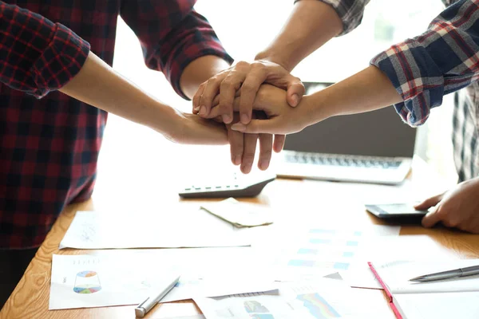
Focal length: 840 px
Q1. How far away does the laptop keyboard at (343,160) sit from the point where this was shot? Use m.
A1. 1.615 metres

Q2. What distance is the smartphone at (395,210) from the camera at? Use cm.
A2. 126.2 centimetres

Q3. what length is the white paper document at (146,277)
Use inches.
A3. 11.2 inches

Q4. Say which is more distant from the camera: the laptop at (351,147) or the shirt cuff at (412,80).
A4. The laptop

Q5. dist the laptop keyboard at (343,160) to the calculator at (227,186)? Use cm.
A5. 31.5 centimetres

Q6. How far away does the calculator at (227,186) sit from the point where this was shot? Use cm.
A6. 139.3 centimetres

